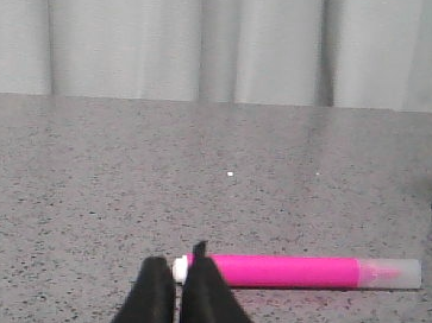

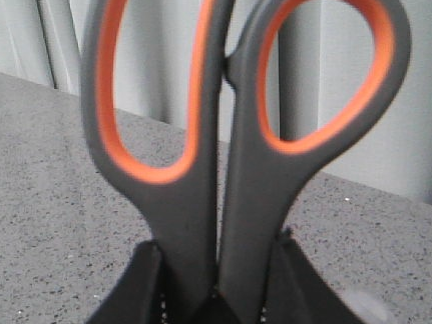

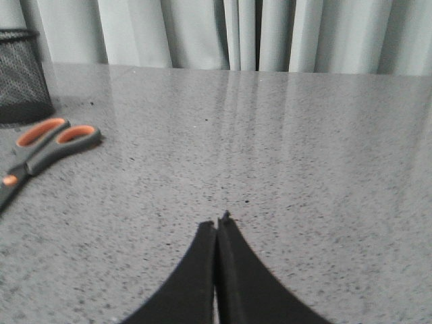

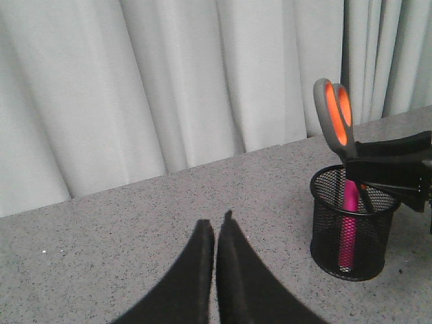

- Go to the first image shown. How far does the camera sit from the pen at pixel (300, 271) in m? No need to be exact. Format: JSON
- {"estimate_m": 0.31}
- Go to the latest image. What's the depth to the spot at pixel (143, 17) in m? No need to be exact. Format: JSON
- {"estimate_m": 0.48}
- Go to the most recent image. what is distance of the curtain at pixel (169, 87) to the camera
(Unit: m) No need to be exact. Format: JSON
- {"estimate_m": 0.53}
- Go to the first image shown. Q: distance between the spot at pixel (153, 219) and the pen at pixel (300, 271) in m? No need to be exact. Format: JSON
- {"estimate_m": 0.11}
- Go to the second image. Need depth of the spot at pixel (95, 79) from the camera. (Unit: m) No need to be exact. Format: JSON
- {"estimate_m": 0.12}
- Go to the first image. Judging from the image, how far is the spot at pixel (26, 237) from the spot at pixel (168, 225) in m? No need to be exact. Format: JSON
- {"estimate_m": 0.09}
